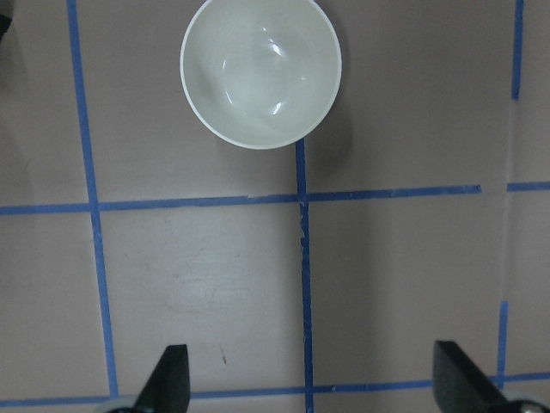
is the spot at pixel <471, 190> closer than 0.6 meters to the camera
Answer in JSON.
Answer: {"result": true}
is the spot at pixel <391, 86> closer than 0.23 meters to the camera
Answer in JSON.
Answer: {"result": false}
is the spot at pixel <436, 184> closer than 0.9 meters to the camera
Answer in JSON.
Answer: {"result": true}
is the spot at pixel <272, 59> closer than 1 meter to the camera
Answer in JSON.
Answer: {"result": true}
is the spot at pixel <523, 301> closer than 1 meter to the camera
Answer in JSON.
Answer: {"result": true}
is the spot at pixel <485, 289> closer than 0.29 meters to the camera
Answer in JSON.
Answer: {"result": false}
